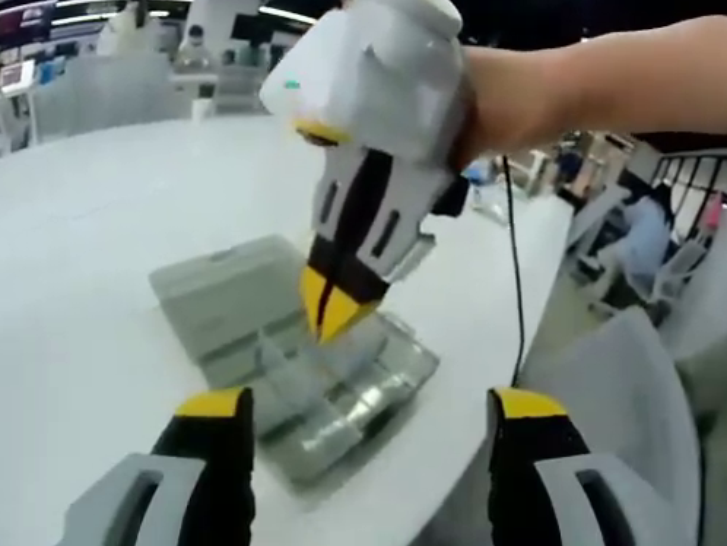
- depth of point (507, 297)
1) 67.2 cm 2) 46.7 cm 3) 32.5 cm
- 2) 46.7 cm
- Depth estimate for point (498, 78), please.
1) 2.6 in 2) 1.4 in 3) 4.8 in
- 3) 4.8 in
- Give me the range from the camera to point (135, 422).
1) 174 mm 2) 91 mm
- 1) 174 mm
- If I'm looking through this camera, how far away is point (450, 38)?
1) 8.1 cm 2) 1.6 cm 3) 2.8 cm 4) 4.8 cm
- 1) 8.1 cm
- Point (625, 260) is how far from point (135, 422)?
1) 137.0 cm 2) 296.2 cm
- 2) 296.2 cm
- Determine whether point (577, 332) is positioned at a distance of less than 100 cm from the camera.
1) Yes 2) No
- 2) No
